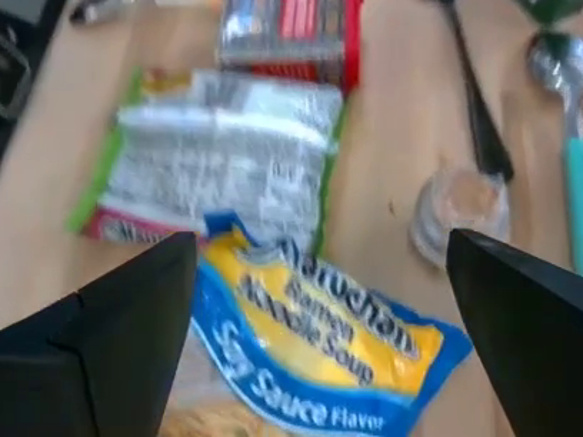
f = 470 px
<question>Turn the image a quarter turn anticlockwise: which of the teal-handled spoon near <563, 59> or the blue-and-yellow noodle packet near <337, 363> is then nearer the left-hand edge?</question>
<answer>The teal-handled spoon.</answer>
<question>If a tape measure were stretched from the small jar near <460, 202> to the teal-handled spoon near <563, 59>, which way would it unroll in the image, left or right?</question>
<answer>Right.</answer>
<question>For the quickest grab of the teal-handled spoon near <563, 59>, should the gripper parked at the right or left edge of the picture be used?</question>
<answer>Right.</answer>
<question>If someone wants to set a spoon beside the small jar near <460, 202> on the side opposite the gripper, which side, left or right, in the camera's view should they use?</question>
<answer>Right.</answer>
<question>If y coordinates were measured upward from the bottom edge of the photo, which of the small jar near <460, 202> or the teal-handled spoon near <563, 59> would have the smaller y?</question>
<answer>The small jar.</answer>
